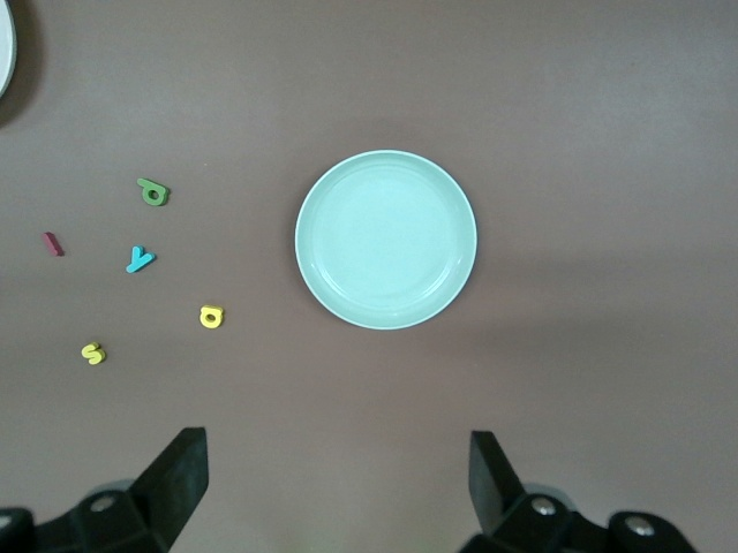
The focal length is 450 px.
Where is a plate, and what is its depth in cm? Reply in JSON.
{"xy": [385, 233], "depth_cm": 50.6}
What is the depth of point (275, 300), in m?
0.529
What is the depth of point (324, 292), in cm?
50.8
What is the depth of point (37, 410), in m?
0.561
